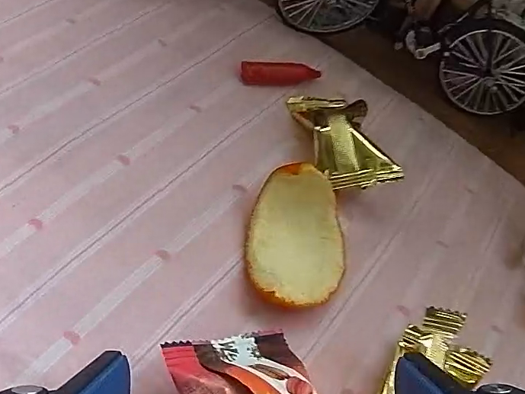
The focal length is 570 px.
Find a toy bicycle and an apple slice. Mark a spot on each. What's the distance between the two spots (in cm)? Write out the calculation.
Toy bicycle: at (493, 65), depth ≈ 32.7 cm
Apple slice: at (294, 236), depth ≈ 23.3 cm
Offset across the image ≈ 16.6 cm
Depth offset = 32.7 − 23.3 = 9.4 cm
Distance = √(offset across the image² + depth offset²) = √(16.6² + 9.4²) = 19.1 cm
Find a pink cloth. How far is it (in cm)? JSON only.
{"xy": [95, 157], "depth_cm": 23.6}
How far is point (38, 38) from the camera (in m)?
0.265
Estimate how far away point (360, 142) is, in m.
0.257
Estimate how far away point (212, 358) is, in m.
0.173
